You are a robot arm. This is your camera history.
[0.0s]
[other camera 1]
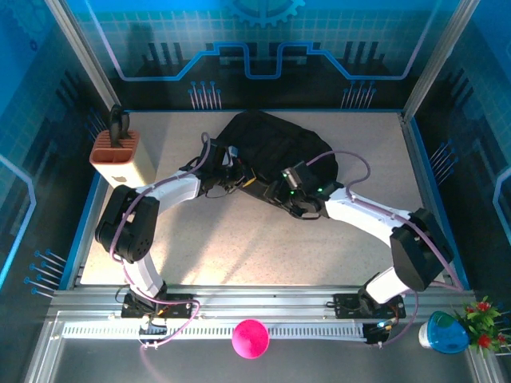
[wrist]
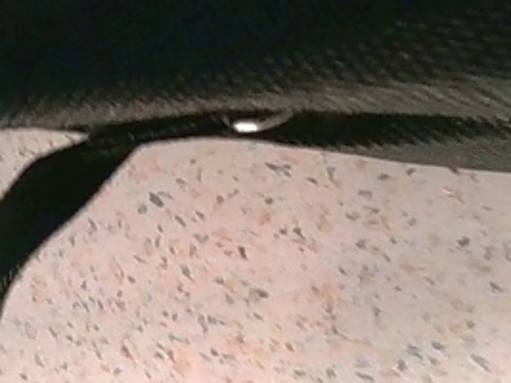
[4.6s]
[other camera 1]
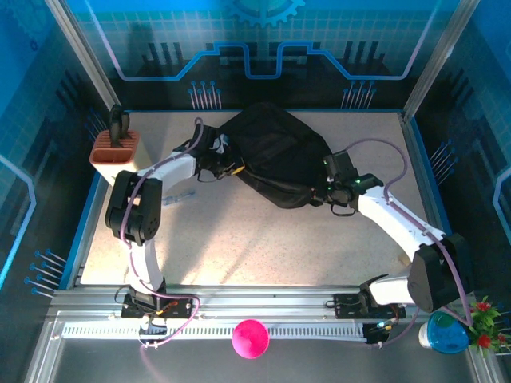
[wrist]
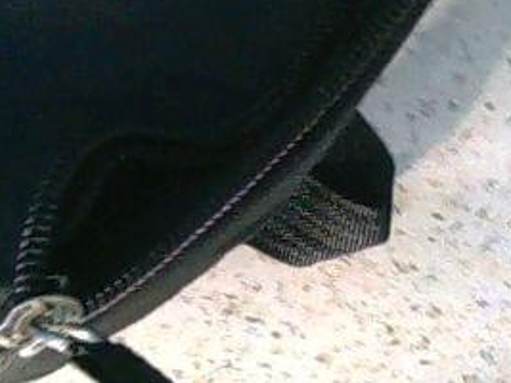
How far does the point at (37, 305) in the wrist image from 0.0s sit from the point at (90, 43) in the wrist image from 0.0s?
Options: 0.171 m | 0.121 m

0.171 m

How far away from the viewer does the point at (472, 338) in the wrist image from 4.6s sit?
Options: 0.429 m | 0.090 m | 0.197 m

0.197 m

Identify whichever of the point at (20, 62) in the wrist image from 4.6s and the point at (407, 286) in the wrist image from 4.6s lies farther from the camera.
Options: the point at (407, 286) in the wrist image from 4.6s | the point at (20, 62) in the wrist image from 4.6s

the point at (407, 286) in the wrist image from 4.6s

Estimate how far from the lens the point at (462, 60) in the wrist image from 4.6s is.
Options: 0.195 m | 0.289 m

0.195 m

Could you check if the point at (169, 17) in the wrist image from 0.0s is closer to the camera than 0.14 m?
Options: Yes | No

Yes

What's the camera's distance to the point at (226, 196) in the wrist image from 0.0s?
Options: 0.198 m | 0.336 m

0.198 m

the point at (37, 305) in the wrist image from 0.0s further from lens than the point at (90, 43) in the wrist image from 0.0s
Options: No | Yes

Yes

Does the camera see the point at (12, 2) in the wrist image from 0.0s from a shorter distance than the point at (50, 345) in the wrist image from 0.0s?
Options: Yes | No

Yes

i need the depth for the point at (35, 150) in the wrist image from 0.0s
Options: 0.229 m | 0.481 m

0.229 m

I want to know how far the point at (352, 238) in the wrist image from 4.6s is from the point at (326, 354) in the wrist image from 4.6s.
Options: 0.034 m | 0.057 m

0.034 m

